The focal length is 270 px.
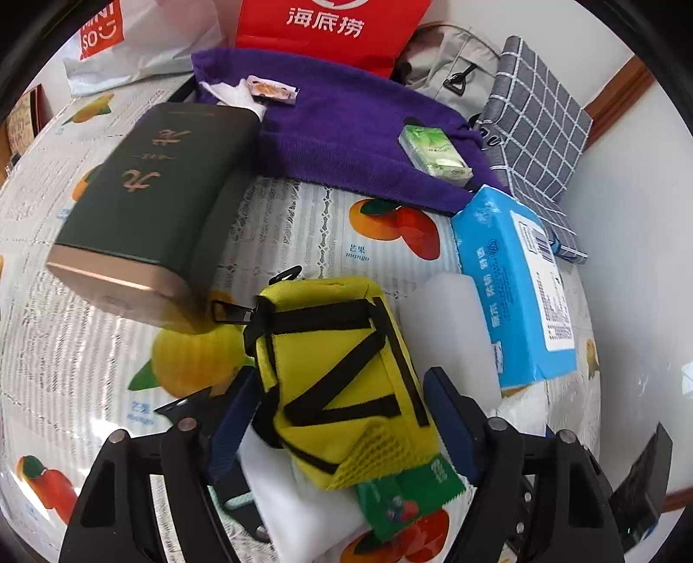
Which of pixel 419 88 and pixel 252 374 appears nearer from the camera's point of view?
pixel 252 374

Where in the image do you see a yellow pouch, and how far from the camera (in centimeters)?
(338, 355), 10.9 centimeters

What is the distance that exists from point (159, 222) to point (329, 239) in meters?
0.116

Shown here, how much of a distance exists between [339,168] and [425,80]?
28.4 cm

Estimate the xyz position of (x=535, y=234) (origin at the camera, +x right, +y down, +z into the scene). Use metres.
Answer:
(0.169, -0.058, 0.182)

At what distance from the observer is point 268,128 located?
19.2 centimetres

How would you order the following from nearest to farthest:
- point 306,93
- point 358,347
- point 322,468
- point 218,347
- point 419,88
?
point 322,468, point 358,347, point 218,347, point 306,93, point 419,88

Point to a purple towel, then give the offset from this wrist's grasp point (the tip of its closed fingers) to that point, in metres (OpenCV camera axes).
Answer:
(347,130), offset (0.005, -0.205, 0.097)

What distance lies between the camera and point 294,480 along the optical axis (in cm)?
9.7

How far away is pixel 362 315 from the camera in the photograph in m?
0.120

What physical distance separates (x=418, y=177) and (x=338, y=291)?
0.127 m

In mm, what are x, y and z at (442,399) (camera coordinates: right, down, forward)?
(37, 37, 90)

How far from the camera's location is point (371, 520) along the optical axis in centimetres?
9.9

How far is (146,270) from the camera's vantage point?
0.075m

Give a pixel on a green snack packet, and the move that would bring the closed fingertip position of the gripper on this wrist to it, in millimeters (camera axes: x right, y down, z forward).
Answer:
(403,498), offset (31, 66, -25)

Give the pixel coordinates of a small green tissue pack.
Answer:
(435, 150)

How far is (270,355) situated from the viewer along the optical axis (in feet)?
0.347

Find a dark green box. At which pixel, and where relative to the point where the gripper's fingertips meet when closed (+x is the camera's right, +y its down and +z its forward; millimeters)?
(143, 208), offset (-80, -72, -50)

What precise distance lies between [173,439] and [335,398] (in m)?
0.064

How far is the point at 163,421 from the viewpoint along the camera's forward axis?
0.106m

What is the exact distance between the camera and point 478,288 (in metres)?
0.191

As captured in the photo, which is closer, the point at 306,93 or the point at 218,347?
the point at 218,347
